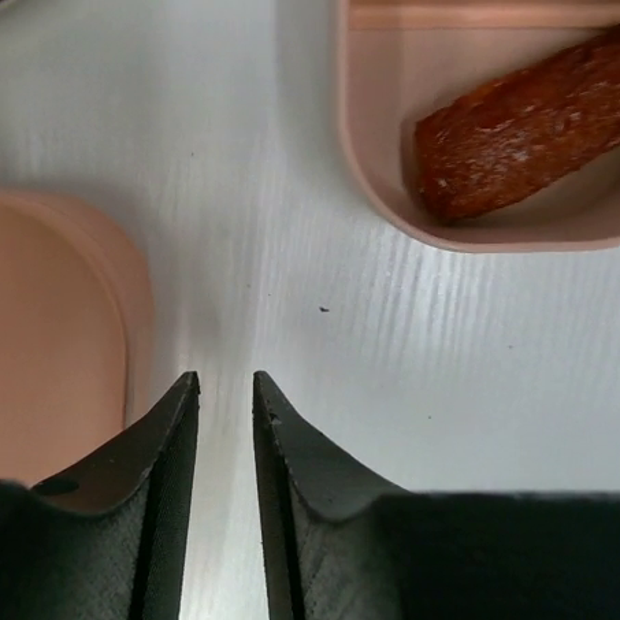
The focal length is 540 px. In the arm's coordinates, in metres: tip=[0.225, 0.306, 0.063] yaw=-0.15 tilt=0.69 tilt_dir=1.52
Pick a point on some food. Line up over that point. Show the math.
Food: pixel (531, 126)
Spot straight below the gripper: (233, 339)
Gap right in the image ≈ 0.086 m
Gap up in the image ≈ 0.071 m
Image right, in the arm's axes = (cos(yaw), sin(yaw)) = (cos(-0.15), sin(-0.15)) = (0.989, -0.149)
Image up, in the arm's axes = (-sin(yaw), cos(yaw)) = (0.149, 0.989)
Move = gap right × image right + gap up × image up = 0.086 × (0.989, -0.149) + 0.071 × (0.149, 0.989) = (0.096, 0.057) m
Goal = tip + move = (0.225, 0.306) + (0.096, 0.057) = (0.321, 0.363) m
Length of the move = √(0.096² + 0.057²) = 0.112 m
Lined up before moving (within 0.02 m)? 0.112 ≥ 0.02, so no
